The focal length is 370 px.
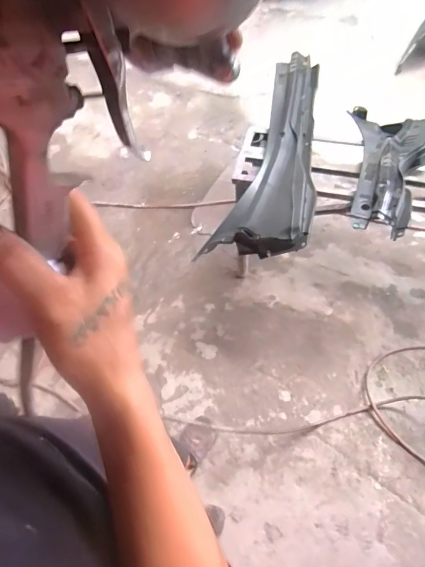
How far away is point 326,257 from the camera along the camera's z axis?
164.8cm

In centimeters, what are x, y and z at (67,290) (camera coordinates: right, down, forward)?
(-8.3, 0.4, 21.7)

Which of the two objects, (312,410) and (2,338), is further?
(312,410)

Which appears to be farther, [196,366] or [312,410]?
[196,366]

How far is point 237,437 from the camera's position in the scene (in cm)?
133.0

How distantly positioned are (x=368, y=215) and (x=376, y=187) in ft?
0.352

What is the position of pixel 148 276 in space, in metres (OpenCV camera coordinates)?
(-0.280, -0.028, 1.664)

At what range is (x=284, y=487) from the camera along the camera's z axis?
1.211 metres

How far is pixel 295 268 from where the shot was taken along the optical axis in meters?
1.645

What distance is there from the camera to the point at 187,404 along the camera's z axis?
4.622ft

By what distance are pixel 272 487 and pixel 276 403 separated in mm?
281

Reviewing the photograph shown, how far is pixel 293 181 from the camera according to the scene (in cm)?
113.7

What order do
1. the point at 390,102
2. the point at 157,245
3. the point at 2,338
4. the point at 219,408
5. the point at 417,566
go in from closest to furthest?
the point at 2,338 → the point at 417,566 → the point at 219,408 → the point at 157,245 → the point at 390,102

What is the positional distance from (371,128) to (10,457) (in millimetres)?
1462

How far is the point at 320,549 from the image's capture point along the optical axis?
1.108 m

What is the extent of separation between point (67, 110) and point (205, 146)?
1.896 meters

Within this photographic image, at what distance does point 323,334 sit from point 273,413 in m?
0.374

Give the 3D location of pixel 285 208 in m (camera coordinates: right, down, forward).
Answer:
(0.218, -0.221, 1.115)

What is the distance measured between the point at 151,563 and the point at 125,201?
5.911 feet

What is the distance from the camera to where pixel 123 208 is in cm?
182.6

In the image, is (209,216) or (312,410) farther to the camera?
(209,216)

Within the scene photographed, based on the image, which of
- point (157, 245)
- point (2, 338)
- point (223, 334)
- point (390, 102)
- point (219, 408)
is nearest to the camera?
point (2, 338)

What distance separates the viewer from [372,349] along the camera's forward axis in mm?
1416
